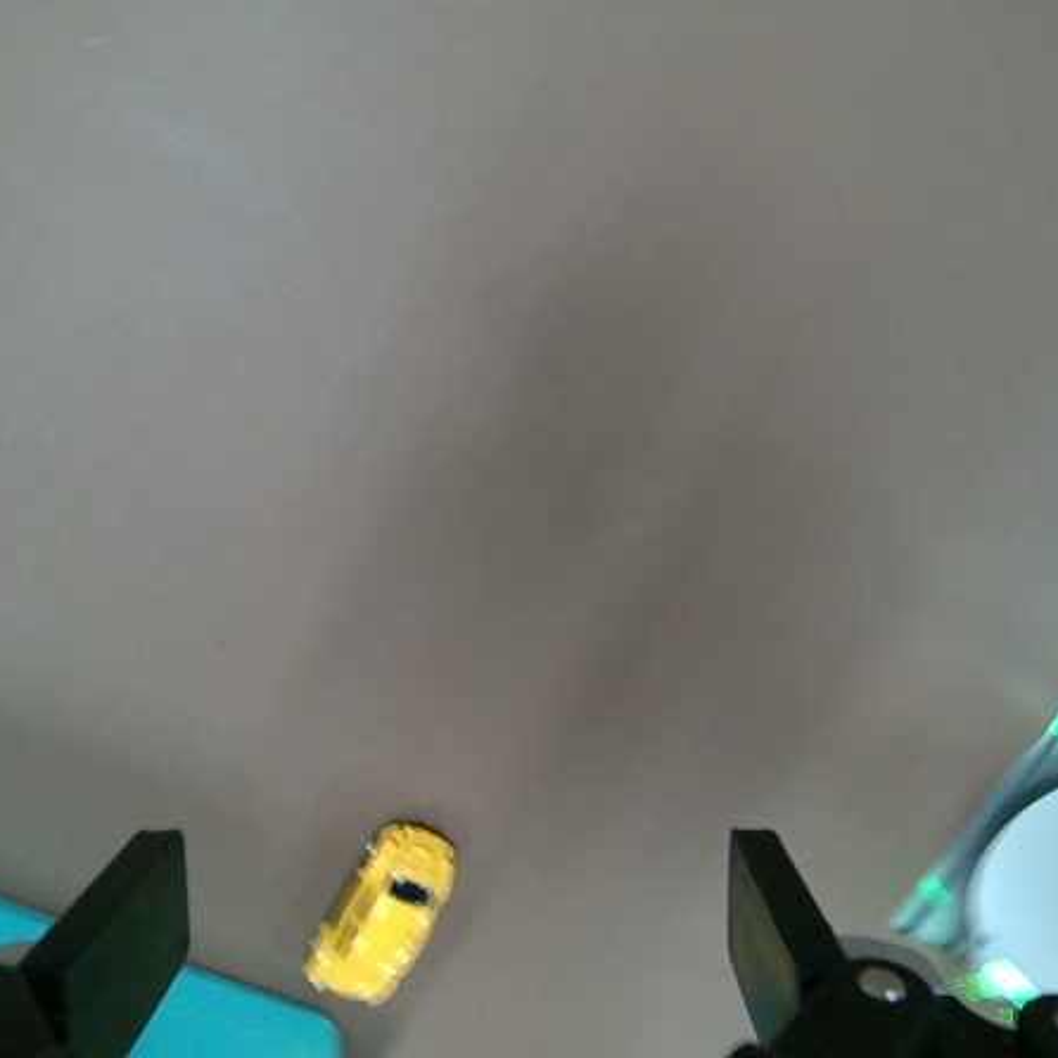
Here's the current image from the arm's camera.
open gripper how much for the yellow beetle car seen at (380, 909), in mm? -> 43
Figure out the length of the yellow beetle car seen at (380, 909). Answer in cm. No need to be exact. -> 9
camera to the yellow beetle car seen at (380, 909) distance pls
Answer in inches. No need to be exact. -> 16
